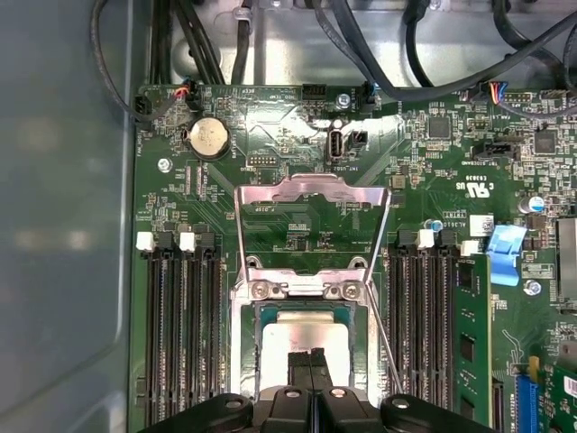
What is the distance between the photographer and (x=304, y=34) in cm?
20.8

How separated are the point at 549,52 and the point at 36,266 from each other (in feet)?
0.838

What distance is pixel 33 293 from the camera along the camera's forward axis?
117 millimetres

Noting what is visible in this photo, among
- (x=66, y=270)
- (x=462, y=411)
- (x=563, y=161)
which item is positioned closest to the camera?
(x=66, y=270)

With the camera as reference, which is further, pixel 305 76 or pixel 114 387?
pixel 305 76

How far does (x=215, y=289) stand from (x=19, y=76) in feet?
0.387

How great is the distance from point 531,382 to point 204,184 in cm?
19.3

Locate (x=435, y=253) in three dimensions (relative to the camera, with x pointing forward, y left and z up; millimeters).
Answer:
(181, -75, -17)

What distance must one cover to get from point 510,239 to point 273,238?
0.399 ft

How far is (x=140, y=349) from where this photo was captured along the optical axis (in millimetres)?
181

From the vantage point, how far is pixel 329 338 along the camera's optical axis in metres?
0.176

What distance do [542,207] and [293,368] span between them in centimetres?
15.0

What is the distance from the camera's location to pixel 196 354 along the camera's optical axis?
18.1cm

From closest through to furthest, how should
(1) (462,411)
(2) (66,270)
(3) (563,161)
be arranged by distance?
(2) (66,270)
(1) (462,411)
(3) (563,161)

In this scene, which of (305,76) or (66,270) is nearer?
(66,270)

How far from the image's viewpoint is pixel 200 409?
96 mm

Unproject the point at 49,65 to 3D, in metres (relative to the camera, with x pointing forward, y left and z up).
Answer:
(0.125, 0.084, 0.055)

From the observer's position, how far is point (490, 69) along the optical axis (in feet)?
0.595

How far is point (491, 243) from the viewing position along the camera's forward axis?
0.601 ft

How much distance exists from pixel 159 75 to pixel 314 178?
131mm

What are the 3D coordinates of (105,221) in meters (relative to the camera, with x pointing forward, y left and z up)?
(0.164, 0.084, -0.001)

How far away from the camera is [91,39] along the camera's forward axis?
150 mm
